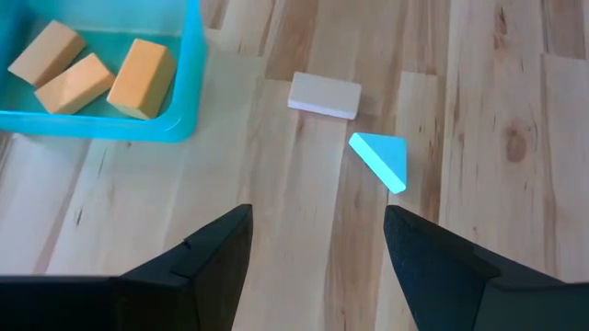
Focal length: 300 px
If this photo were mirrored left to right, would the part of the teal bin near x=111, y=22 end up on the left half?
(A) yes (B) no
(B) no
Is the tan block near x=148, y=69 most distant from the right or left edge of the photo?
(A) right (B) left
(A) right
